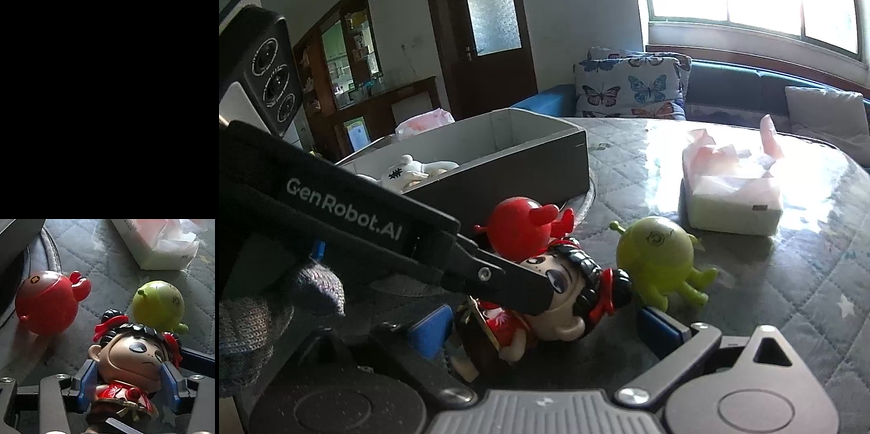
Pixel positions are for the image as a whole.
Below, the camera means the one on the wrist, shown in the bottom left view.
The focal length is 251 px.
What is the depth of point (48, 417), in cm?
7.1
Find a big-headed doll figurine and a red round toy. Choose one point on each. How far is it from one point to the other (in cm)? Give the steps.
Big-headed doll figurine: pixel (133, 362), depth: about 15.2 cm
Red round toy: pixel (48, 304), depth: about 16.5 cm
Gap in the image plane: about 6.7 cm
Depth gap = 16.5 - 15.2 = 1.3 cm
Straight-line distance = sqrt(gap in the image plane^2 + depth gap^2) = sqrt(6.7^2 + 1.3^2) = 6.8 cm
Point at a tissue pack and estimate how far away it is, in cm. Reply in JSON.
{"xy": [151, 233], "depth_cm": 28.1}
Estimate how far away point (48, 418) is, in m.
0.070
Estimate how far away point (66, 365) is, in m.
0.190
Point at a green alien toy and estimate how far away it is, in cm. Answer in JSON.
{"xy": [158, 303], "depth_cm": 21.9}
